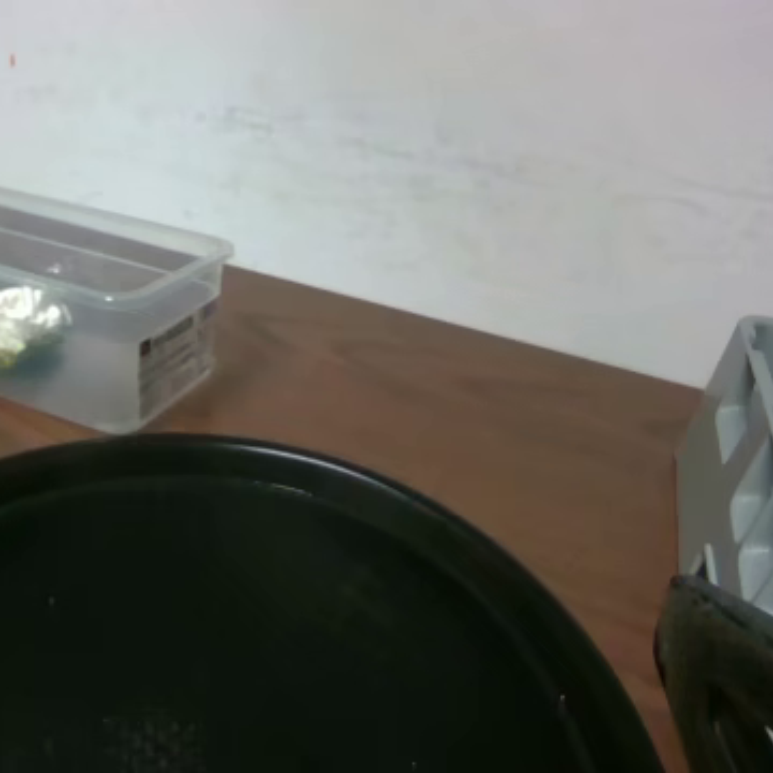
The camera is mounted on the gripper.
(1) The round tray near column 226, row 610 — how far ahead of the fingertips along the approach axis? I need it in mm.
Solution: Around 175 millimeters to go.
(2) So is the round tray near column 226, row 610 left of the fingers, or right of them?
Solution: left
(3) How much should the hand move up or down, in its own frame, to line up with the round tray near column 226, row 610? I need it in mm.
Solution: Shift 156 millimeters down.
